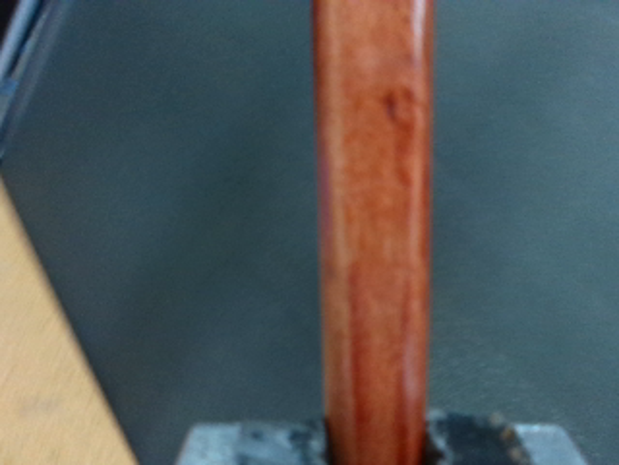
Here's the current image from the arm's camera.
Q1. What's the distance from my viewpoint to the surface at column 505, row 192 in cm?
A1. 33.0 centimeters

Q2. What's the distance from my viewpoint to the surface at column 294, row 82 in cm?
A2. 42.9 centimeters

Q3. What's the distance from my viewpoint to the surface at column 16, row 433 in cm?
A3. 44.4 centimeters

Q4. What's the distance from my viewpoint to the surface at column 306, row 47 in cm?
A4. 42.7 centimeters

